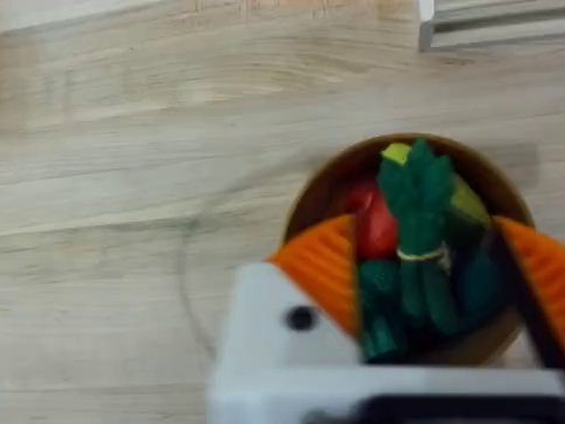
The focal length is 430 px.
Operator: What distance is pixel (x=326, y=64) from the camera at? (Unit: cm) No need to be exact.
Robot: 34 centimetres.
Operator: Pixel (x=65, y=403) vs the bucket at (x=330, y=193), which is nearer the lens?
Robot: The bucket at (x=330, y=193).
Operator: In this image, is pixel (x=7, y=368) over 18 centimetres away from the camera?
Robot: Yes.
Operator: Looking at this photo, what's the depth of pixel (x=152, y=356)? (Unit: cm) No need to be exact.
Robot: 37 centimetres.
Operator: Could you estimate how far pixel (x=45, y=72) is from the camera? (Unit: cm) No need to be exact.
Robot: 40 centimetres.
